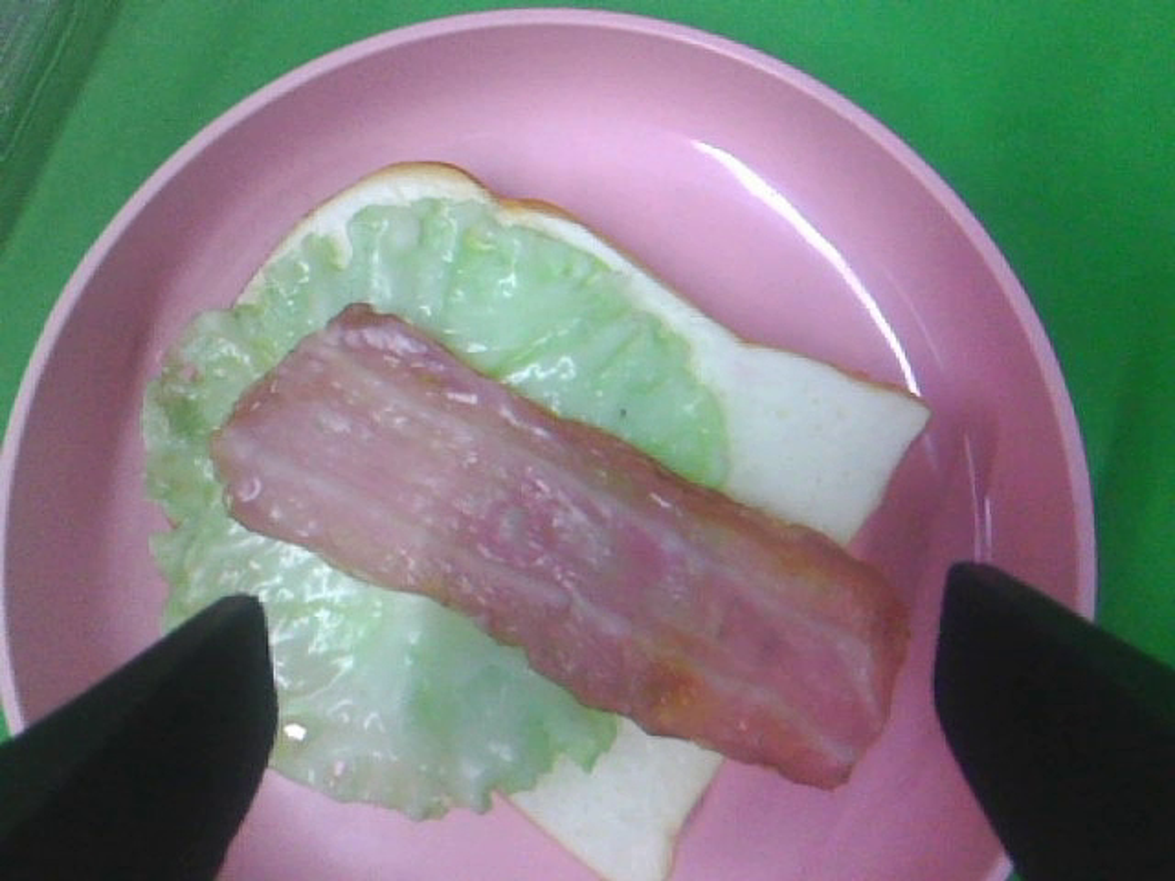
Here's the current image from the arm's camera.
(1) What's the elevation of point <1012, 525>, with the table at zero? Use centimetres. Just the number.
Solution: 2.2
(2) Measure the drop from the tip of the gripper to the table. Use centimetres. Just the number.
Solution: 8.2
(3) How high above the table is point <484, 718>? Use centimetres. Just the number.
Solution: 2.8
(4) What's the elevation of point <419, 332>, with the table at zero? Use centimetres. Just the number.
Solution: 2.9
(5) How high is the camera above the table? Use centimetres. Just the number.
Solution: 20.5
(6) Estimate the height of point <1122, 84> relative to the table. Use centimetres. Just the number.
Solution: 0.0
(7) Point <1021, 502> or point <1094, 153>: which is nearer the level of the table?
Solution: point <1094, 153>
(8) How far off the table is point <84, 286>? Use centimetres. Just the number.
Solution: 3.3
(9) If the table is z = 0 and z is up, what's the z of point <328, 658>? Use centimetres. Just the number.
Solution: 2.8
